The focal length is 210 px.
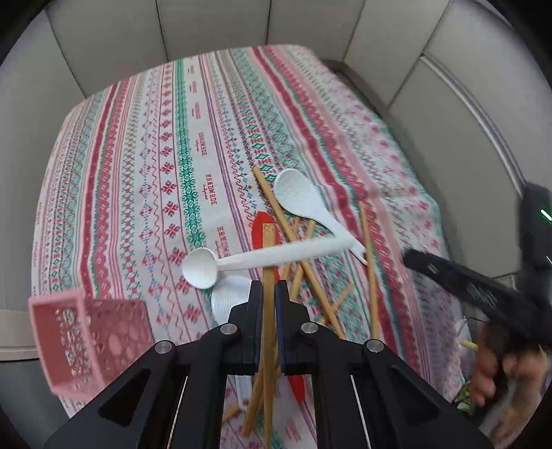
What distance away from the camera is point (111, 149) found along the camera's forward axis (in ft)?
0.771

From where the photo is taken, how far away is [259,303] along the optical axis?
101 millimetres

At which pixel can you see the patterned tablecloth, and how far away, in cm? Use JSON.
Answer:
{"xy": [166, 166], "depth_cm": 23.3}

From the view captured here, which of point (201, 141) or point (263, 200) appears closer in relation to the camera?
point (263, 200)

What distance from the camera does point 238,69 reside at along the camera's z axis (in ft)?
0.991

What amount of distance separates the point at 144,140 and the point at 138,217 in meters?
0.123

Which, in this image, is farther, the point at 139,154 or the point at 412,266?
the point at 139,154

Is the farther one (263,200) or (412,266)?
(263,200)

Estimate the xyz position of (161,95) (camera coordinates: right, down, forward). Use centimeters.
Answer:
(-18.6, -23.7, 27.2)

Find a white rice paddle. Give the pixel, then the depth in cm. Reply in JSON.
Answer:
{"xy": [311, 207], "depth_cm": 22.2}

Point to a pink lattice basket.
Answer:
[93,338]

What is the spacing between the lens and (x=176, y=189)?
0.743 ft

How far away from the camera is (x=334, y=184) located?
0.239m

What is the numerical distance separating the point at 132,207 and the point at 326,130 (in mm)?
277

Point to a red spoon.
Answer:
[259,226]

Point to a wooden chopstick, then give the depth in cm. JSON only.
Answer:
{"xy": [268, 279], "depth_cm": 12.7}

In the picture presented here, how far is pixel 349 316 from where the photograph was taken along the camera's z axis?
19.9 centimetres

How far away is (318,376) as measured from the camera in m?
0.054

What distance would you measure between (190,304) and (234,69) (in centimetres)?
38.6

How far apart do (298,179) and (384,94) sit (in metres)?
0.807

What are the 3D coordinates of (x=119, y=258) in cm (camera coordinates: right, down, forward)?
(-16.3, 2.8, 18.8)

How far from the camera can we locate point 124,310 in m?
0.172
